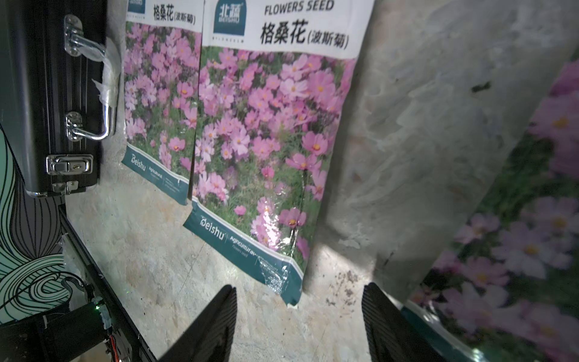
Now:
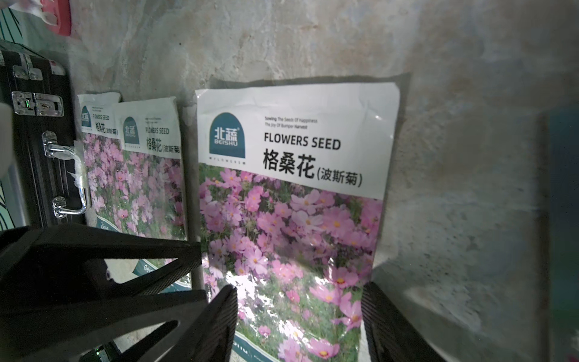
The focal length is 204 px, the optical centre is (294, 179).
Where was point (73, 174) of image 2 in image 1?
[99, 84]
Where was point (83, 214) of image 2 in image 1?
[103, 142]
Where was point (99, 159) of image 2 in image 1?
[148, 63]
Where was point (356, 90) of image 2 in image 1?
out of view
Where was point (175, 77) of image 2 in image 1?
out of view
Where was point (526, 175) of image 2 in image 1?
out of view
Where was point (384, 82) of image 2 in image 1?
out of view
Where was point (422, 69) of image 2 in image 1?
out of view
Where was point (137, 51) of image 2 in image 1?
out of view
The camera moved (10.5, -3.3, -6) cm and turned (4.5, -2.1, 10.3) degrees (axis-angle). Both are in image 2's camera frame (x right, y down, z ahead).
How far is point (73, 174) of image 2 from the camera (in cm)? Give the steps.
Match in image 1: (99, 84)
Lens distortion: small, but non-square pixels can throw off triangulation
Depth by eye ≈ 29.5 cm
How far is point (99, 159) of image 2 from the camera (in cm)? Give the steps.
Match in image 1: (148, 63)
Lens distortion: small, but non-square pixels can throw off triangulation
Depth by eye ≈ 24.7 cm
